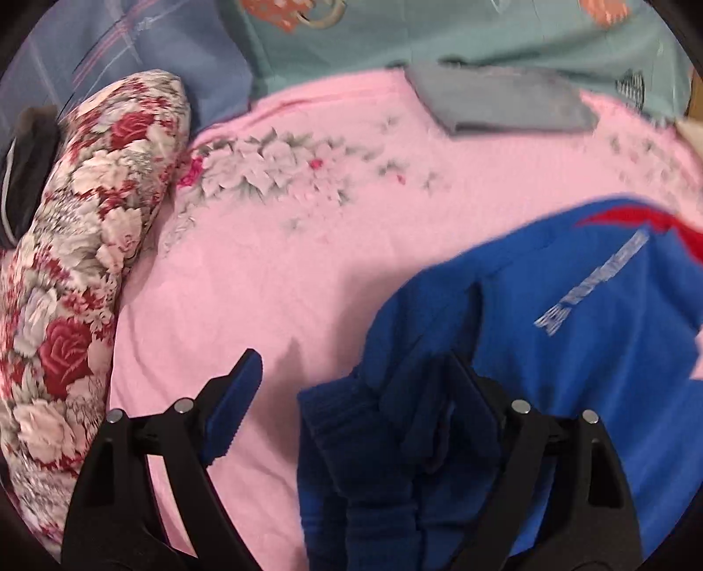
Q1. Pixel x=309, y=248 and pixel x=207, y=433: which one is nearer to the camera?
[a] pixel x=309, y=248
[b] pixel x=207, y=433
A1. [b]

Q2. How far is pixel x=361, y=231 from where the picture was taken?
[a] 19.3 cm
[b] 2.6 cm
[c] 9.9 cm
[d] 5.1 cm
A2. [a]

Q3. Give the depth of pixel x=362, y=274 relative to the camera.
[a] 17.4 cm
[b] 34.7 cm
A3. [a]

Q4. Estimate the true distance between pixel x=309, y=248 and pixel x=362, y=274.
[a] 4.6 cm
[b] 9.7 cm
A4. [a]

Q5. How far into the scene is pixel x=429, y=183, counting from the camera?
[a] 21.0 cm
[b] 14.5 cm
A5. [a]

Q6. Nearer to camera: pixel x=434, y=406, or pixel x=190, y=102?
[a] pixel x=190, y=102
[b] pixel x=434, y=406
A6. [b]

